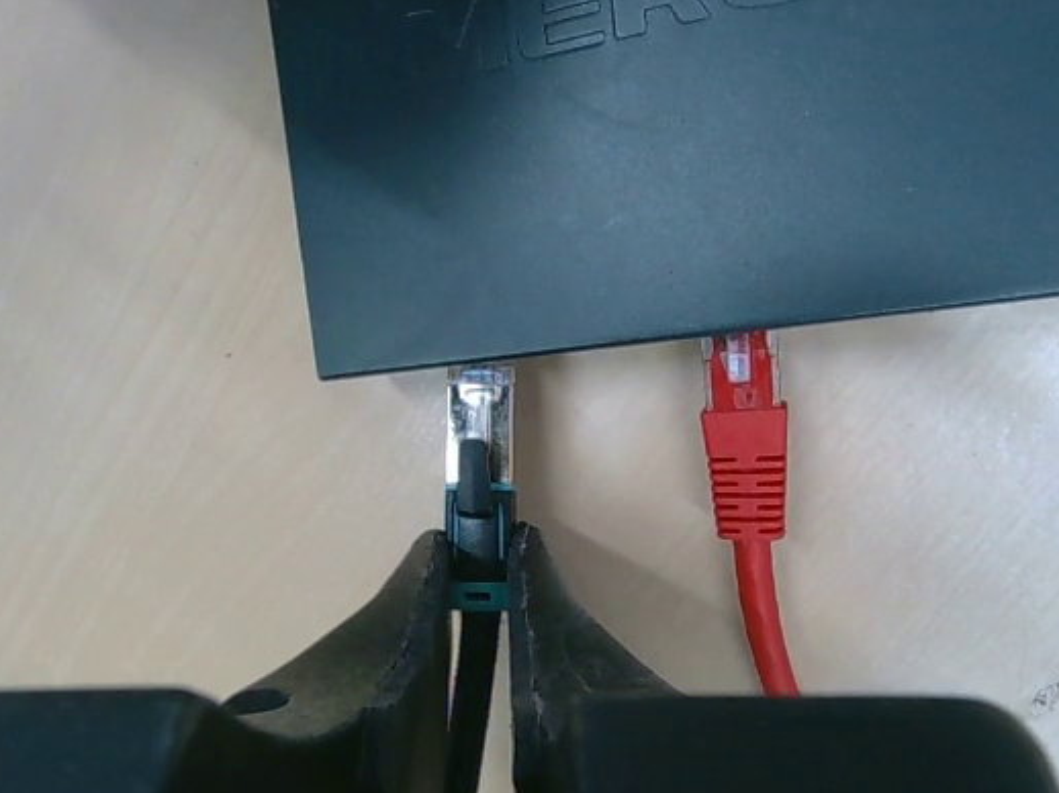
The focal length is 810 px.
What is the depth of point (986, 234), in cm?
10.4
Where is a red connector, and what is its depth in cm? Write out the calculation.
Position in the image: (743, 417)
Edge pixels: (716, 515), (783, 512)
Size in the image = sqrt((783 - 716)**2 + (515 - 512)**2) = 67 px
Physical size ~ 1.0 cm
Depth = focal length * physical size / size in the image = 810 * 1.0 / 67 = 12.1 cm
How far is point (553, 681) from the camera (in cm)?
7.9
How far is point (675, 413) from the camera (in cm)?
14.5
